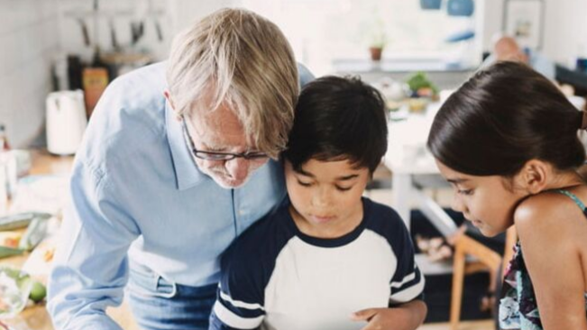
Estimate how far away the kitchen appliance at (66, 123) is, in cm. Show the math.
Edges: (65, 90), (65, 156)
Actual span ≈ 26.9 cm
Span in pixels = 156 − 90 = 66 px
Focal length ≈ 830 px
Distance = focal length × actual span / span in pixels = 830 × 26.9 / 66 = 338.3 cm
